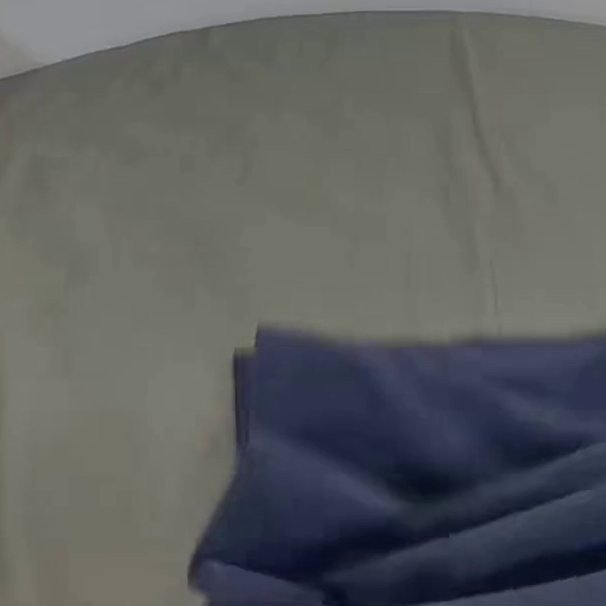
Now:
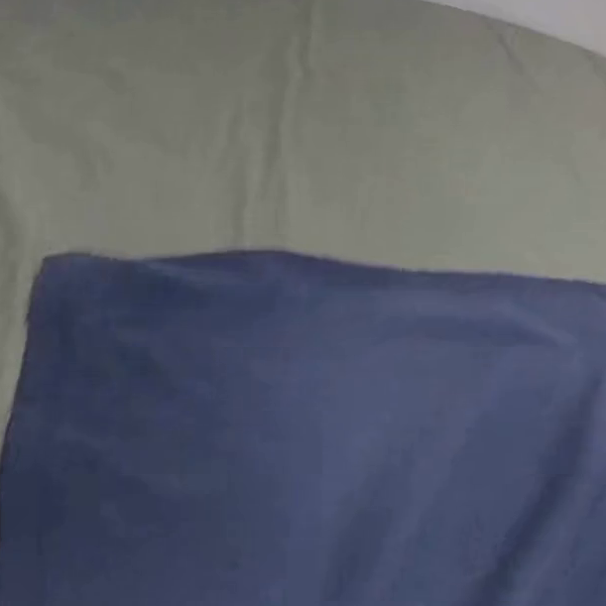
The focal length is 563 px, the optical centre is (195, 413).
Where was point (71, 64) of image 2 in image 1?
[129, 209]
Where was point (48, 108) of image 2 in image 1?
[88, 313]
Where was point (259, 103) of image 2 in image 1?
[427, 269]
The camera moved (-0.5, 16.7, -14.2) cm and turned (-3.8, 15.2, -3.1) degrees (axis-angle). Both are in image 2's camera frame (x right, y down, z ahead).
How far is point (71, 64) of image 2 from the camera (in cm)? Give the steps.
In image 1: (129, 209)
Lens distortion: too large to triangulate
Depth ≈ 44.4 cm
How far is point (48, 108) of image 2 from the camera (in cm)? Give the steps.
In image 1: (88, 313)
Lens distortion: too large to triangulate
Depth ≈ 39.2 cm
